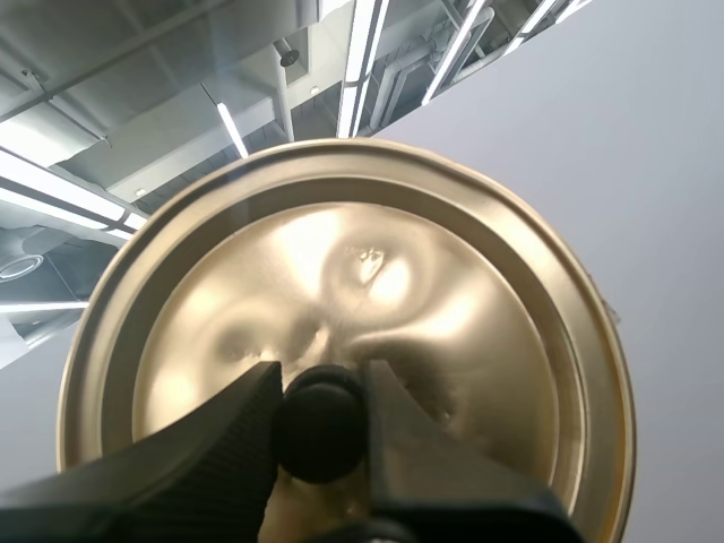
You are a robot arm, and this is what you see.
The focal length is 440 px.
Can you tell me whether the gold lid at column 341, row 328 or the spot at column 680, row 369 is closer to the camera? The gold lid at column 341, row 328, by the look of it.
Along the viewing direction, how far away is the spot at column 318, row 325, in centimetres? Approximately 14.3 cm.
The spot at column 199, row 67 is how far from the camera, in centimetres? Estimated at 227.2 cm.
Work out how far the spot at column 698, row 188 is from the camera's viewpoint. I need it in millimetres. 410 mm from the camera.
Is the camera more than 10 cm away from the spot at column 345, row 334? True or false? true
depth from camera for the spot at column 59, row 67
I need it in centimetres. I'd say 188.1 cm.
